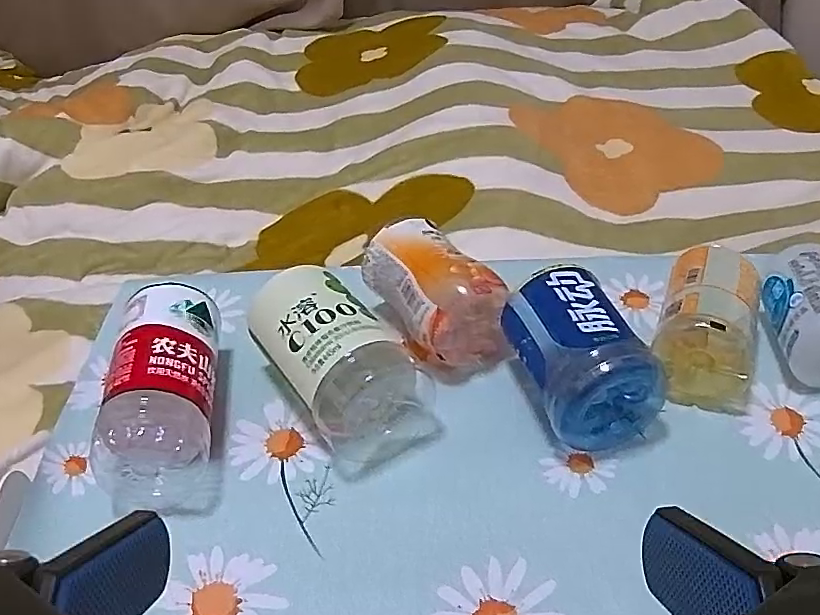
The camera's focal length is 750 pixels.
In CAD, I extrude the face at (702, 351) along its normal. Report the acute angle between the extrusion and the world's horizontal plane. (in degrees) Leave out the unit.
3

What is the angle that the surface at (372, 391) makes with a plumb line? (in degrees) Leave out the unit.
19

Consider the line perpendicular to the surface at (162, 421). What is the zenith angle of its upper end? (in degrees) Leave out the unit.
64

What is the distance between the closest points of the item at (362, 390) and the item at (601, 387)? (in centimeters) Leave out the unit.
4

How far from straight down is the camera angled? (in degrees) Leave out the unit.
49

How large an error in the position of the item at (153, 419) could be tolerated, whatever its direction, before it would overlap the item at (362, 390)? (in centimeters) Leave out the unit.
2

